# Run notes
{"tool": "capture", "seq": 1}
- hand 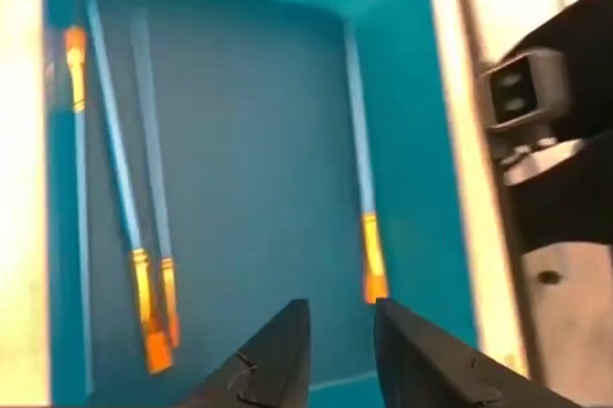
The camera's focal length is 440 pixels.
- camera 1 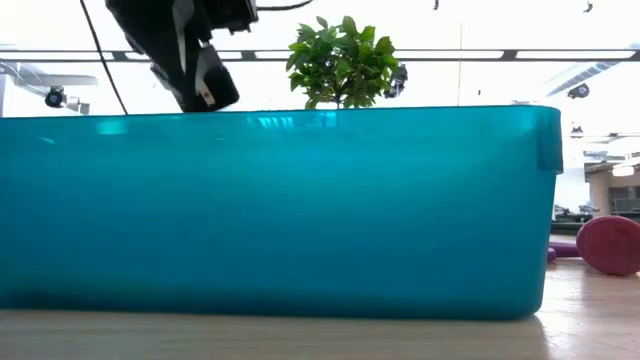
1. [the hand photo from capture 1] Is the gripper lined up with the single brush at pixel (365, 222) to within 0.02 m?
No
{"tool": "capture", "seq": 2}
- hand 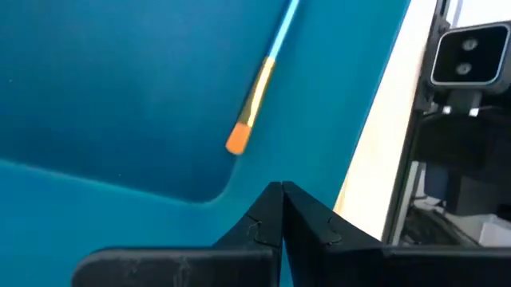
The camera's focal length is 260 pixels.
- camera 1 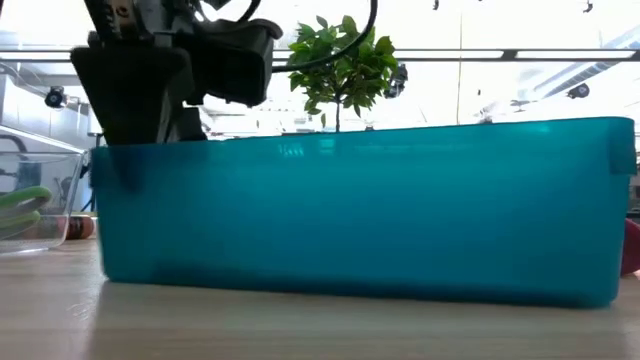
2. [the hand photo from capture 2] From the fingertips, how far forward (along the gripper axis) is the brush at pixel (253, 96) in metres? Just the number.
0.046
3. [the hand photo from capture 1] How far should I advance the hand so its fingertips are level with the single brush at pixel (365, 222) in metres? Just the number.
0.159
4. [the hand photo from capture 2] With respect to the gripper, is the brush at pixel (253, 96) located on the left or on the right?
left
